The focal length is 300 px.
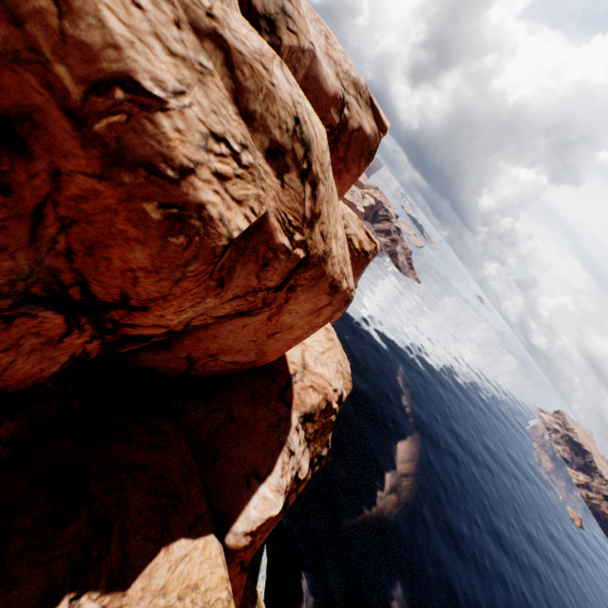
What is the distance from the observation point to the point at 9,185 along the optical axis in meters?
5.21

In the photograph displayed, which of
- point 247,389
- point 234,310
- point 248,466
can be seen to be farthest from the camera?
point 247,389

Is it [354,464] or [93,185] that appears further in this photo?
[354,464]

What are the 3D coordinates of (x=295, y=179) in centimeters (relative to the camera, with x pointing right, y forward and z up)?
(-26, 990, 407)

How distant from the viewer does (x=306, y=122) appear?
10.1 m

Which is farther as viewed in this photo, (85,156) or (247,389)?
(247,389)

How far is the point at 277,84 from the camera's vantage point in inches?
347

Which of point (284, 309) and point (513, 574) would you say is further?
point (513, 574)

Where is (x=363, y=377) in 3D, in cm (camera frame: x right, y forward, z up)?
(1129, 5778, -1399)

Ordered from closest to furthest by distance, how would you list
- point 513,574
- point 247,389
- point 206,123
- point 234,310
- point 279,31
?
point 206,123 → point 234,310 → point 279,31 → point 247,389 → point 513,574

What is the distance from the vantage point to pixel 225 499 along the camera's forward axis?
14.6 metres

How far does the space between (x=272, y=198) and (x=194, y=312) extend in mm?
3874

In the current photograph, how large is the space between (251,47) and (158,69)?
3815 mm

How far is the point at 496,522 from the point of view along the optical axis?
63.9 meters

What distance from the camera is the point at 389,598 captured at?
34.2 m

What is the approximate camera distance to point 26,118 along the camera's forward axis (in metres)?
4.94

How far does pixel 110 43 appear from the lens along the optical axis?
5207 mm

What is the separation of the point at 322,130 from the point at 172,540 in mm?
15816

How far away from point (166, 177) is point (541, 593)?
95.3m

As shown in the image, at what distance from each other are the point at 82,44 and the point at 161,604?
560 inches

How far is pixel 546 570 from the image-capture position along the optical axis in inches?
2692

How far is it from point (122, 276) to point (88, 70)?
3.56m

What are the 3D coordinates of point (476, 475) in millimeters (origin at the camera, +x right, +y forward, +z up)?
(39597, 69812, -39379)
